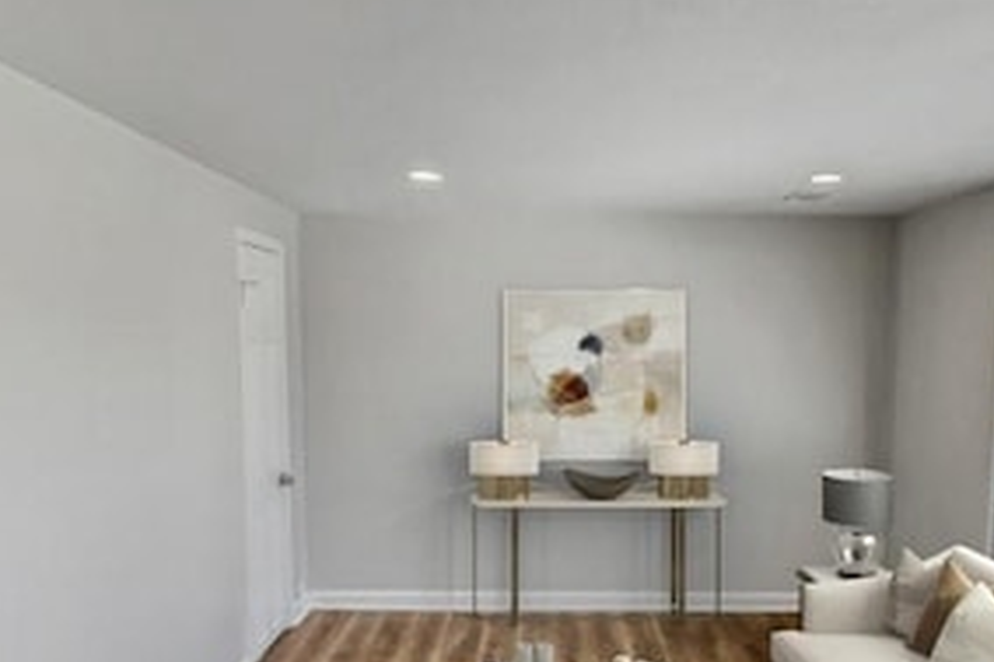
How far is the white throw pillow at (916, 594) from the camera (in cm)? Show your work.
Edges: (940, 552), (903, 641)
True span ≈ 39.5 cm
Apparent span = sqrt((940 - 903)^2 + (641 - 552)^2) = 96 px
Focal length ≈ 890 px
Depth = focal length * true span / apparent span = 890 * 39.5 / 96 = 366.2 cm
